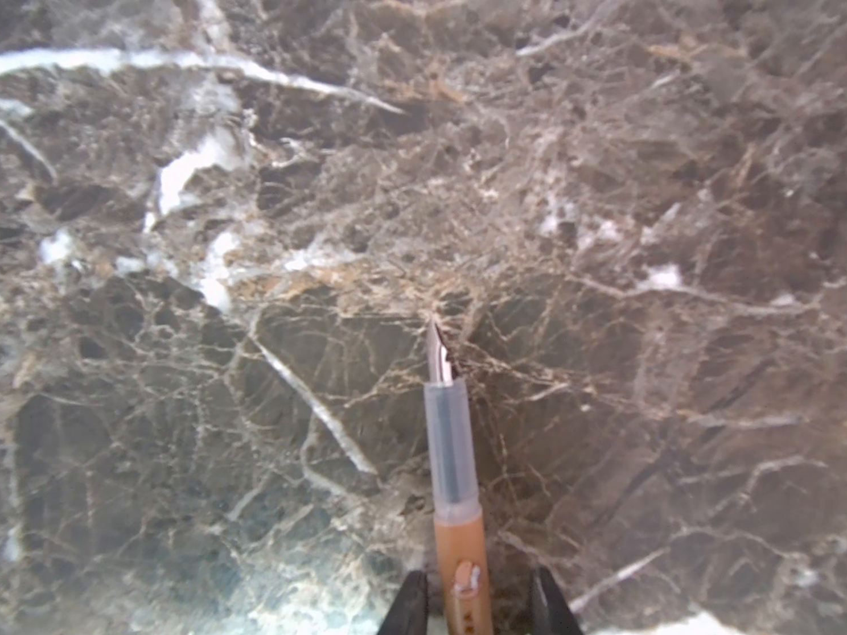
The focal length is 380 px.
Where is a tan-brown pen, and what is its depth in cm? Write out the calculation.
Position in the image: (459, 519)
Opposite edges: (434, 505), (479, 500)
Size in pixels = √((479 - 434)² + (505 - 500)²) = 45 px
True size ≈ 1.1 cm
Distance from the camera = focal length × true size / size in pixels = 380 × 1.1 / 45 = 9.3 cm
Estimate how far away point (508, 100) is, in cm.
10.2
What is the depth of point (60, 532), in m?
0.100
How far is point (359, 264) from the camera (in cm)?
10.1
